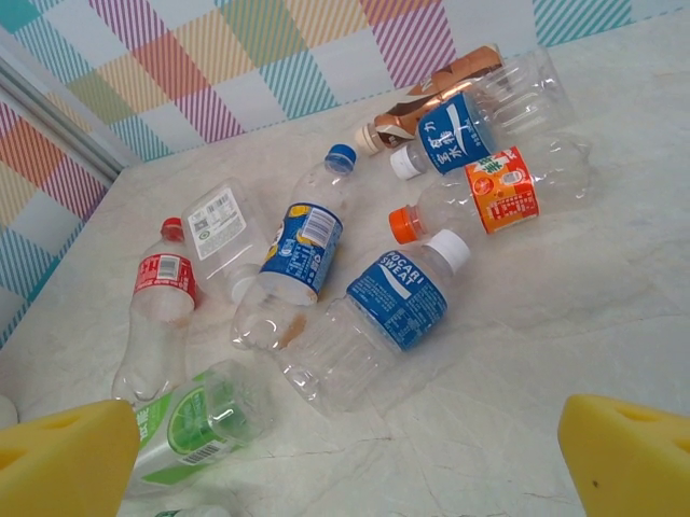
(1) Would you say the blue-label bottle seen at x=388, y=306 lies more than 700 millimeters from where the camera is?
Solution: nope
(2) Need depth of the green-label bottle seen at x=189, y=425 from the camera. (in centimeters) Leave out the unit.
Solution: 31
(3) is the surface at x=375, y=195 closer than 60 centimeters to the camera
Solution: yep
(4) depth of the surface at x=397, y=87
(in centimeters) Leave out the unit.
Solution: 56
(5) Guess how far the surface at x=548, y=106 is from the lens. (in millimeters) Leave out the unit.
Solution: 340
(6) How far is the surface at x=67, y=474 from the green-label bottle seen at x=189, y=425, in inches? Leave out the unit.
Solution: 10
